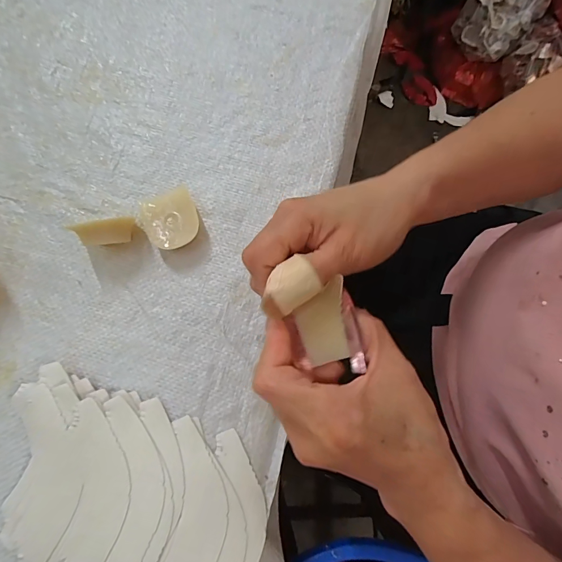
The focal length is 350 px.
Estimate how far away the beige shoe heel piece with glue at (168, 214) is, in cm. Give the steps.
Opposite edges: (138, 225), (195, 203)
Physical size ≈ 4.7 cm
Apparent size = sqrt((195 - 138)^2 + (225 - 203)^2) = 61 px
Depth = focal length * physical size / apparent size = 350 * 4.7 / 61 = 27.0 cm
